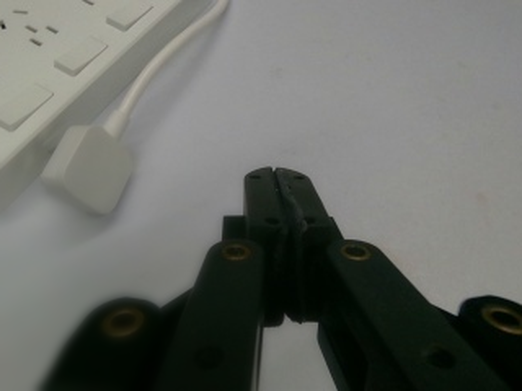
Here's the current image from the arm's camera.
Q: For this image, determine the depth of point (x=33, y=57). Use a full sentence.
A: The picture puts point (x=33, y=57) at a depth of 19.0 centimetres.
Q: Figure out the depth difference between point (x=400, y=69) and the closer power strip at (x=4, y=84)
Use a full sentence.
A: From the viewpoint, point (x=400, y=69) is farther than the power strip at (x=4, y=84) by approximately 8.7 centimetres.
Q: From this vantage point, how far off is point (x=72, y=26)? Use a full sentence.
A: Along the camera's viewing axis, point (x=72, y=26) is 20.4 centimetres out.
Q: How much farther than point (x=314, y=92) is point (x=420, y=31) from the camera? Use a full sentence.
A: Relative to the camera, point (x=420, y=31) is deeper than point (x=314, y=92) by 4.9 centimetres.
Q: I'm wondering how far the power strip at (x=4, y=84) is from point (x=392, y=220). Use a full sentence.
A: The distance from point (x=392, y=220) to the power strip at (x=4, y=84) is 22.6 centimetres.
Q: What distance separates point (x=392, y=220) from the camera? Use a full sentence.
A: The distance between the lens and point (x=392, y=220) is 21.0 centimetres.
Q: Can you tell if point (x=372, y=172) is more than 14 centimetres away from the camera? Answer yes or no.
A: Yes
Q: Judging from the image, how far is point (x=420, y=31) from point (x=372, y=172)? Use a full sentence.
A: Point (x=372, y=172) lies at a distance from point (x=420, y=31) of about 15.0 centimetres.
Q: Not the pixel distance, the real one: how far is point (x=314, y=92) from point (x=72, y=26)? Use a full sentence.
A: A string stretched from point (x=314, y=92) to point (x=72, y=26) would measure 15.5 centimetres.
